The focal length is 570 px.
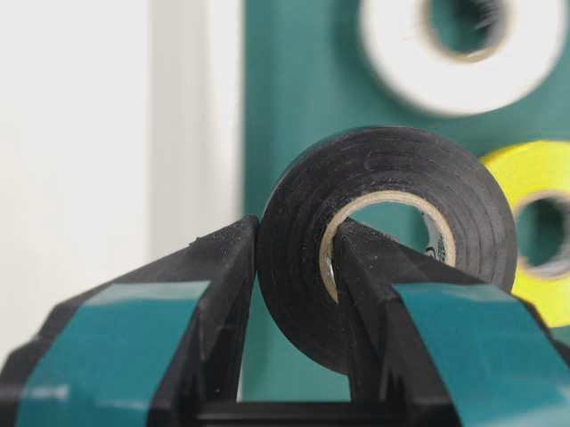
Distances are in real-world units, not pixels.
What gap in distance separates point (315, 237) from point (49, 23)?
169 millimetres

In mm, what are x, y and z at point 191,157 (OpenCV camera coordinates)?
(-36, -22, 239)

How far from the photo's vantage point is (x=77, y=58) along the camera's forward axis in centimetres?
23.7

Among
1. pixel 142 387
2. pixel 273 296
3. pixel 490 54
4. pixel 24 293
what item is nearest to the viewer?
pixel 142 387

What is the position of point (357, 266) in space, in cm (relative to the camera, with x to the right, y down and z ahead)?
(1.5, 1.0, 10.3)

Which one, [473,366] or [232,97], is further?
[232,97]

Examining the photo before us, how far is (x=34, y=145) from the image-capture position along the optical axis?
0.239m

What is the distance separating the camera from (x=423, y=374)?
0.068 meters

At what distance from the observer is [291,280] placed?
5.35 inches

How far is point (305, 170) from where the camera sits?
13.3 centimetres

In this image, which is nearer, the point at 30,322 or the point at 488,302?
the point at 488,302

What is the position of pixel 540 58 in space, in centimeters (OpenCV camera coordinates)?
(10.3, -5.9, 22.0)

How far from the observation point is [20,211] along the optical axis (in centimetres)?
24.1

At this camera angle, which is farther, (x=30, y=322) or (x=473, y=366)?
(x=30, y=322)

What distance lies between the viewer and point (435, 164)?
13.1 centimetres

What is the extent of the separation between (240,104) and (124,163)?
0.055 meters

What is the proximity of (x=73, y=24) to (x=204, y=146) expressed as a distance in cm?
7.5

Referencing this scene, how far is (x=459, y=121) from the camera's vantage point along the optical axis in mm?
239

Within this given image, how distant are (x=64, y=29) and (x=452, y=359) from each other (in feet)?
0.724

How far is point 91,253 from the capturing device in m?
0.242

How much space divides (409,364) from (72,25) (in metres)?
0.217

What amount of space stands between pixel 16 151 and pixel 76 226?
4.0 centimetres

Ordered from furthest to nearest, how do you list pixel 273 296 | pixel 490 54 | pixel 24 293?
pixel 24 293, pixel 490 54, pixel 273 296
